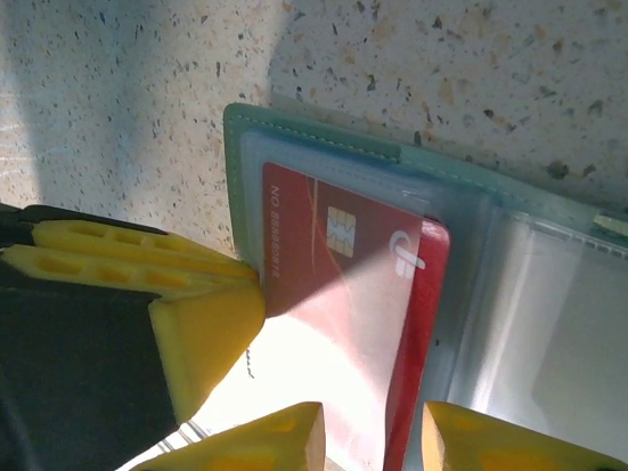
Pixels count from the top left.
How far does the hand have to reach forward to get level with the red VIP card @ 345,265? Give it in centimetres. 2.9
